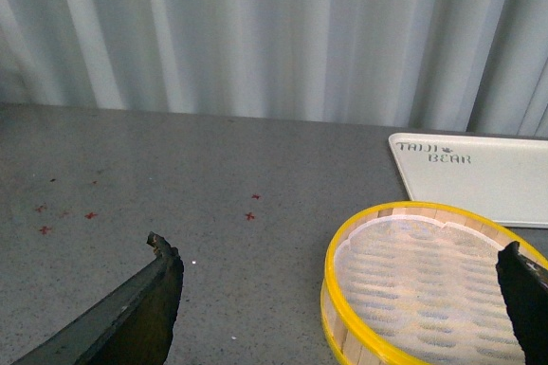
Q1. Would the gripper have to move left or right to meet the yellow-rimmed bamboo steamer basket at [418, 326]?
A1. Looks like right.

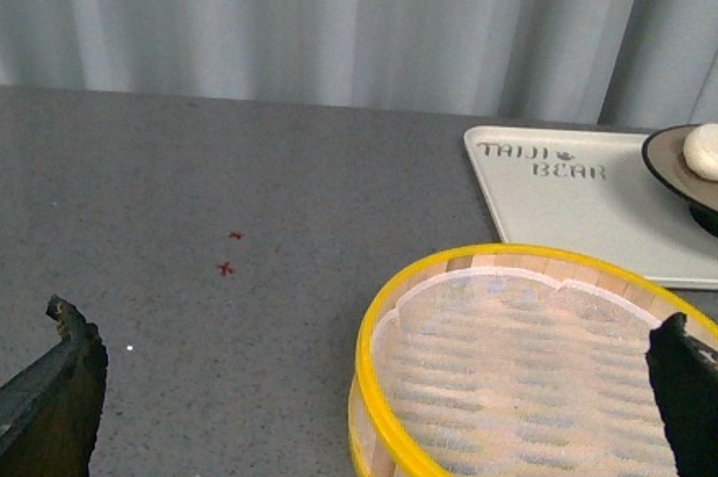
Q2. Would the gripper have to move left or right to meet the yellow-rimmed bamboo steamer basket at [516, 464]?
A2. Looks like right.

